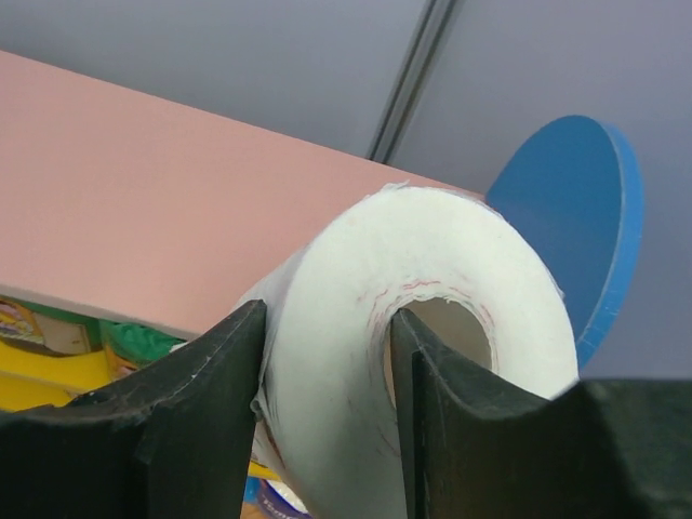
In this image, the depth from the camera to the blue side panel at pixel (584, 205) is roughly 26.5 cm.
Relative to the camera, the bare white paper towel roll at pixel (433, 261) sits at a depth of 14.4 cm.
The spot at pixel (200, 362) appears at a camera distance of 9.4 cm.
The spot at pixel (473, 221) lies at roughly 15.0 cm from the camera.
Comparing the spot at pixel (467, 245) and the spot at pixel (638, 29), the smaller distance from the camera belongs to the spot at pixel (467, 245).
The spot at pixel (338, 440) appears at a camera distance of 12.7 cm.
